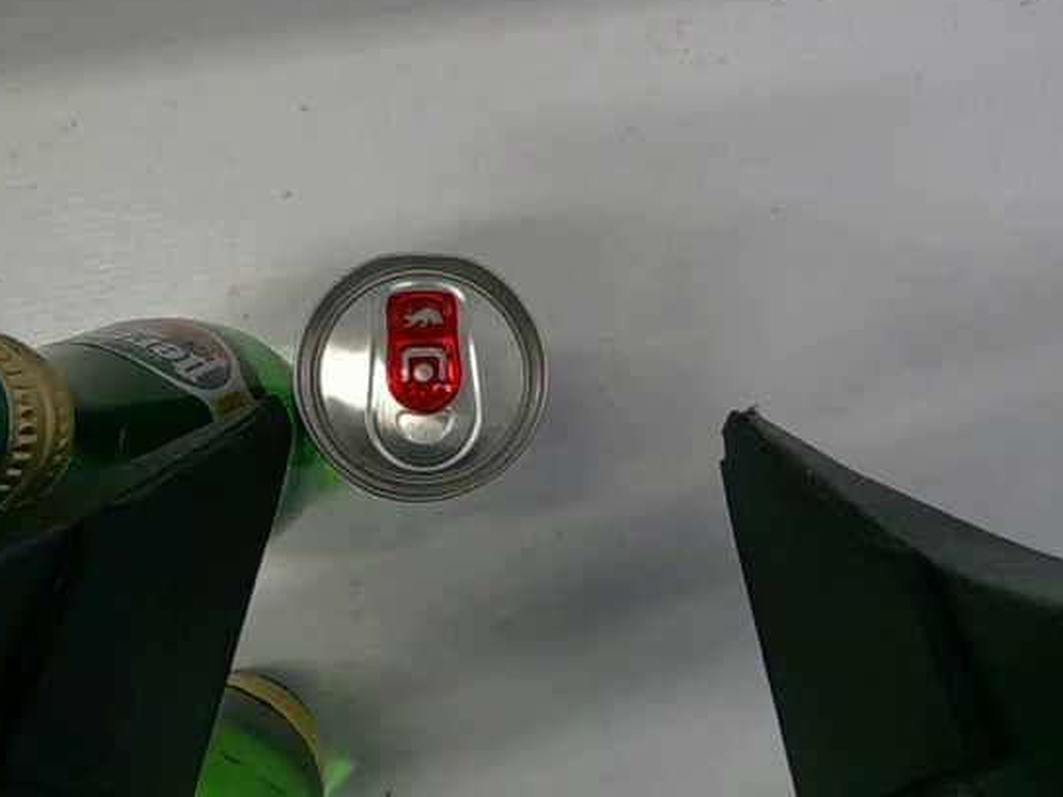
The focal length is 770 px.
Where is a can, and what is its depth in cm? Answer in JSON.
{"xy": [422, 382], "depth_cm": 15.4}
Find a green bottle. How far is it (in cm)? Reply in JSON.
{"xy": [14, 421], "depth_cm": 9.5}
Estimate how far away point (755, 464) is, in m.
0.13
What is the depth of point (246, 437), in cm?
12.9
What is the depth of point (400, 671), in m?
0.27
